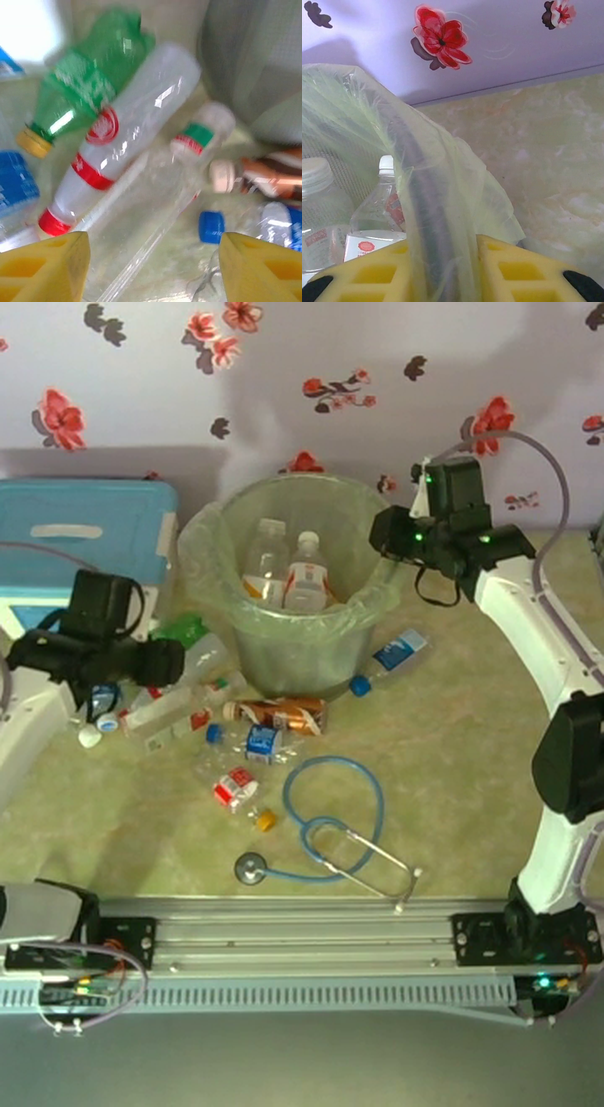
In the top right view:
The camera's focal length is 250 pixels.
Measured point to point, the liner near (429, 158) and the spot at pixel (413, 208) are 16 mm apart.
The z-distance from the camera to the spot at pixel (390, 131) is 79 mm.
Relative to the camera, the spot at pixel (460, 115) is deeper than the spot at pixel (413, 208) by 364 mm.
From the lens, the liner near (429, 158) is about 75 mm away.
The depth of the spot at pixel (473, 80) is 430 mm.
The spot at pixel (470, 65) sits 399 mm from the camera.
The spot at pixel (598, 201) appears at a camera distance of 297 mm.
